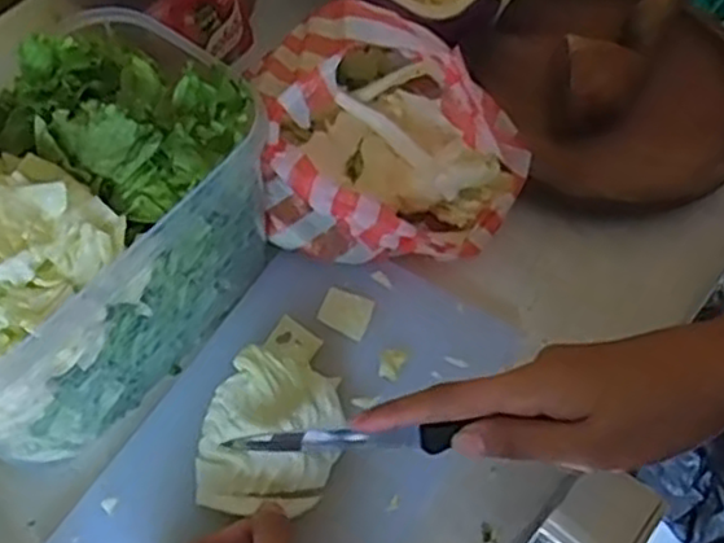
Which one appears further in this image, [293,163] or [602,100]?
[602,100]

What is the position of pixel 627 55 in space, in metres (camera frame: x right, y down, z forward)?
(0.165, -0.134, 0.523)

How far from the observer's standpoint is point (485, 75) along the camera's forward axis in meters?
0.563

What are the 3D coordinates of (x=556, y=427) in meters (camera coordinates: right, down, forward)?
(0.081, 0.065, 0.346)

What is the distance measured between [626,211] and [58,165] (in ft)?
1.070

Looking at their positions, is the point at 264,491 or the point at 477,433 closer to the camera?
the point at 477,433

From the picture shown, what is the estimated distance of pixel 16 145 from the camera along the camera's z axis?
1.335 feet

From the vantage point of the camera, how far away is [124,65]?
1.358ft

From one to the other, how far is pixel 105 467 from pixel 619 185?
0.339 metres

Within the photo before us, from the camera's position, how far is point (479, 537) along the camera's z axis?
0.420m

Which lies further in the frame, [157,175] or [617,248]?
[617,248]

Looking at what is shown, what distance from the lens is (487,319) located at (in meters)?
0.478

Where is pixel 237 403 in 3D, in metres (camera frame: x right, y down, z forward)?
(-0.061, 0.065, 0.408)

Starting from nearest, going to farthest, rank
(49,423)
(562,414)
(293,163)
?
(562,414)
(49,423)
(293,163)

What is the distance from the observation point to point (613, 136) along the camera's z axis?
51.8 cm

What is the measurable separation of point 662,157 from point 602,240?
6.4cm

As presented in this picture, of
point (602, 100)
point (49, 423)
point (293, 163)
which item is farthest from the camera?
point (602, 100)

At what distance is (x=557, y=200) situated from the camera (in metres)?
0.512

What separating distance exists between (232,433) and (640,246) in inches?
10.91

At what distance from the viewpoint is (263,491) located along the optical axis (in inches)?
16.29

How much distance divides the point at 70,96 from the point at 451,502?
0.272 m

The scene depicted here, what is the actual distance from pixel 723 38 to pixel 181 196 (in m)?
0.388

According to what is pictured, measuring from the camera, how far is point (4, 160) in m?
0.393
